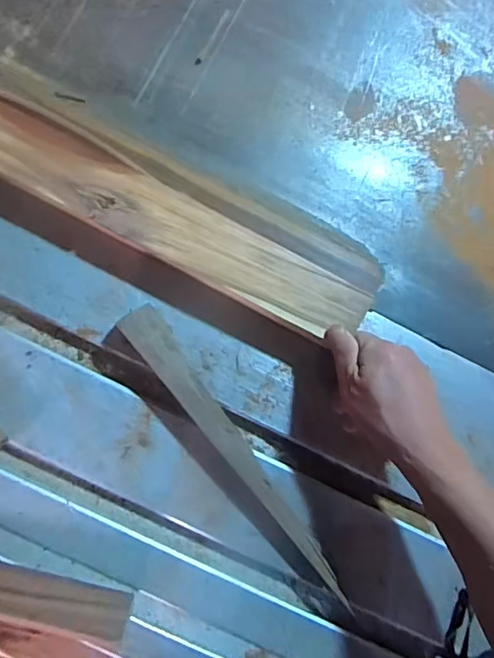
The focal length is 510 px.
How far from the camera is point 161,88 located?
18.51 inches

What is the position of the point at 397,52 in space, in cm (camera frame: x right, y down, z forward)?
(14.7, -26.9, 49.4)

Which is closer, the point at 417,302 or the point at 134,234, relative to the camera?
the point at 134,234

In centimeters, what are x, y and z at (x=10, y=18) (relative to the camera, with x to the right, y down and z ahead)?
(-21.4, -28.1, 46.0)

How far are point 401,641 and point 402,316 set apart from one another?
0.991 ft

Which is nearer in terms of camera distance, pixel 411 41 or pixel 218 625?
pixel 218 625

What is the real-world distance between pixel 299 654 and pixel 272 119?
48.7 centimetres

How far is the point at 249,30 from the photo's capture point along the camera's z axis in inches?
19.02

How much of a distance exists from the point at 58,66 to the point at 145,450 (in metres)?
0.356

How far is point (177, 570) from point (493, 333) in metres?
0.365

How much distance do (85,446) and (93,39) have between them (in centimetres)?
37.0

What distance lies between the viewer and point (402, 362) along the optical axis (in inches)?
15.89

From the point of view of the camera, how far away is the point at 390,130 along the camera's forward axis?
0.490 meters

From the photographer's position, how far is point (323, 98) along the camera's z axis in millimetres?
485

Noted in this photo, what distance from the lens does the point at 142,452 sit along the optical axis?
0.447 meters

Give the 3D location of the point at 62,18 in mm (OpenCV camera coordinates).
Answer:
(-169, -284, 464)

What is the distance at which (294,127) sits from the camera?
1.579ft

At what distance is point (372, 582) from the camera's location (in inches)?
17.89

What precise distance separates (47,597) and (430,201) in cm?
48.0

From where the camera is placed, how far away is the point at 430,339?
0.482 meters

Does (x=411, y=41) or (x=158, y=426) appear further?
(x=411, y=41)
